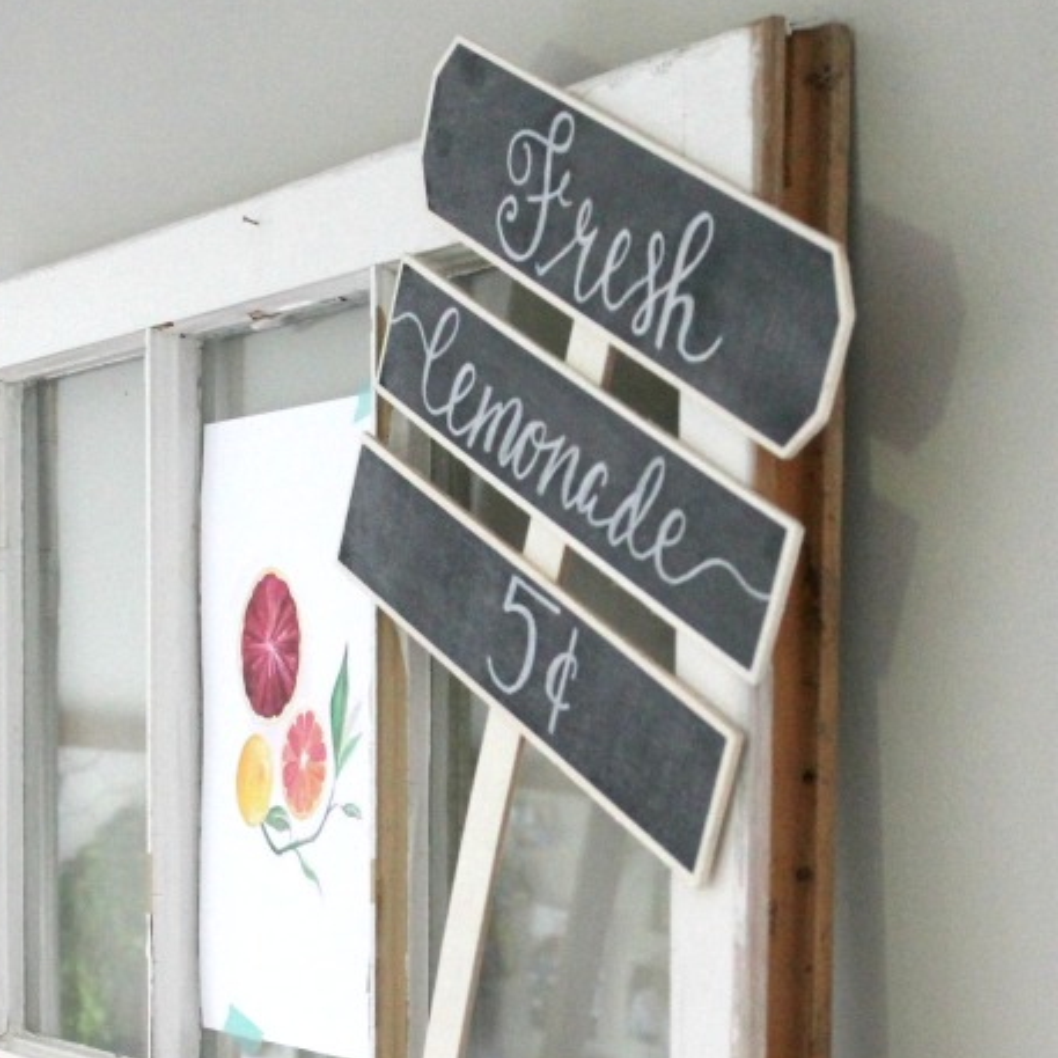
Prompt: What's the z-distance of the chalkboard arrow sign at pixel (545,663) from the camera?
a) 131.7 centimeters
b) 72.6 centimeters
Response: a) 131.7 centimeters

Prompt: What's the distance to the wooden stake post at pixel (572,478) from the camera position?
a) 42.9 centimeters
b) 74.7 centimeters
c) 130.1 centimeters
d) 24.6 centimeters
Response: c) 130.1 centimeters

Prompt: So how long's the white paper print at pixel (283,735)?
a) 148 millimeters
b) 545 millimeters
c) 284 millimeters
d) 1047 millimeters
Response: c) 284 millimeters

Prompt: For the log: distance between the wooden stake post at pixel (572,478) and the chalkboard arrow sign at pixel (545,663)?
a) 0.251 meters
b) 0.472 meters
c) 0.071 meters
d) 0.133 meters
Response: c) 0.071 meters

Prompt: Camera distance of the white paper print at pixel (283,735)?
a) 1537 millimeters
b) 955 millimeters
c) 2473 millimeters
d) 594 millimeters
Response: a) 1537 millimeters

